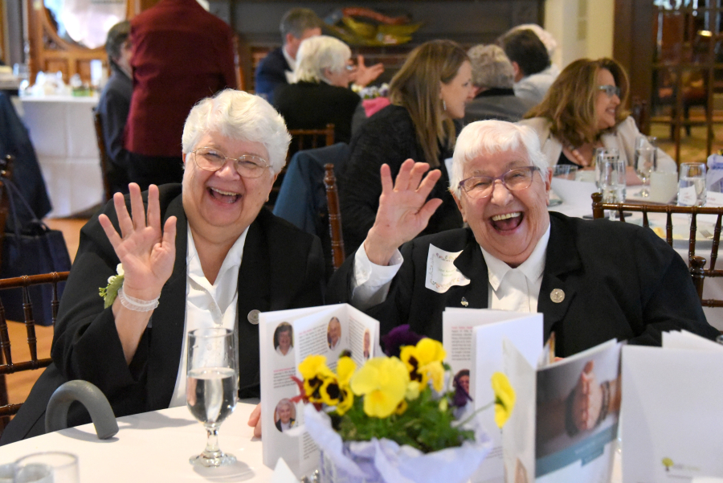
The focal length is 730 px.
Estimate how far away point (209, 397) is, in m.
1.131
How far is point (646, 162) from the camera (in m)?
3.447
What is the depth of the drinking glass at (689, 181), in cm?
277.1
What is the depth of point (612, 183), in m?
3.084
